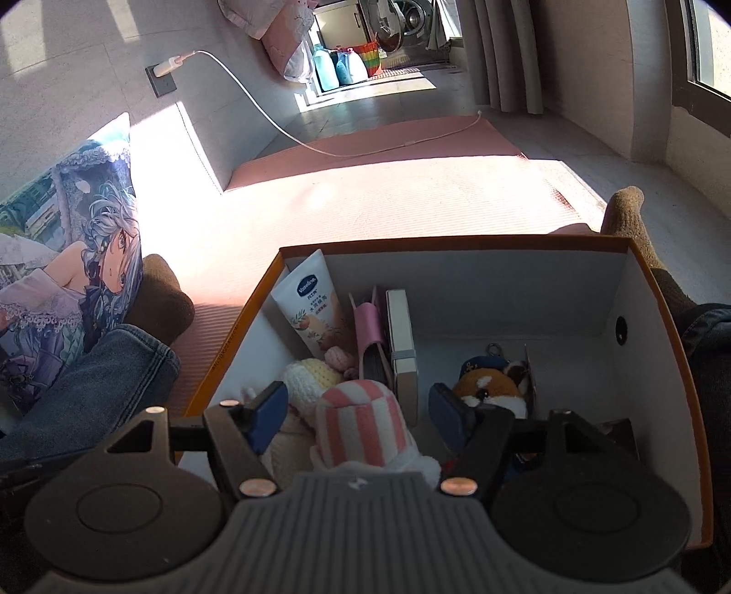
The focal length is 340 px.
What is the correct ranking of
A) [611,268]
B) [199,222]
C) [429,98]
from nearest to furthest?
[611,268], [199,222], [429,98]

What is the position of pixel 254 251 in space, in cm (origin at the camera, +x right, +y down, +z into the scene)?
(-17.6, -9.4, 55.1)

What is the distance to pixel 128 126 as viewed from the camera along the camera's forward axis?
0.329 meters

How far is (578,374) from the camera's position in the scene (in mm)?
246

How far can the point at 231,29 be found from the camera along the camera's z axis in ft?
2.839

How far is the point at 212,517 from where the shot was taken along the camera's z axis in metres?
0.046

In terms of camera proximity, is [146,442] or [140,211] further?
[140,211]

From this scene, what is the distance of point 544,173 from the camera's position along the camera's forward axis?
51.8cm

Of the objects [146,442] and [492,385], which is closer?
[146,442]

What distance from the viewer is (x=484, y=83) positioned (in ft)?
2.602

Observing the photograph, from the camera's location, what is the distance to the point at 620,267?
0.205 metres

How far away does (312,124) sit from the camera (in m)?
1.236

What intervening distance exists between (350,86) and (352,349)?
2196 mm

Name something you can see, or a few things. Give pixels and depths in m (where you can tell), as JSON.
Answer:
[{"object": "pink-striped plush", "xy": [361, 425], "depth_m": 0.175}, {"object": "book", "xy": [402, 333], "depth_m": 0.235}, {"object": "pink mat", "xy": [388, 192], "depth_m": 0.577}, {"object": "orange box", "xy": [662, 329]}, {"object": "lotion tube", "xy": [310, 306], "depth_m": 0.280}, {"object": "fox plush", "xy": [491, 388], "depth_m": 0.210}]

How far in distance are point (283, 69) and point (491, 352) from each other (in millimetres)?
1479

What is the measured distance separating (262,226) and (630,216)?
1.925 feet

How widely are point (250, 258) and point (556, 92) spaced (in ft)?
3.054

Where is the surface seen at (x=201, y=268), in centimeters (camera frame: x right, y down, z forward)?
(-28.3, -7.0, 56.6)
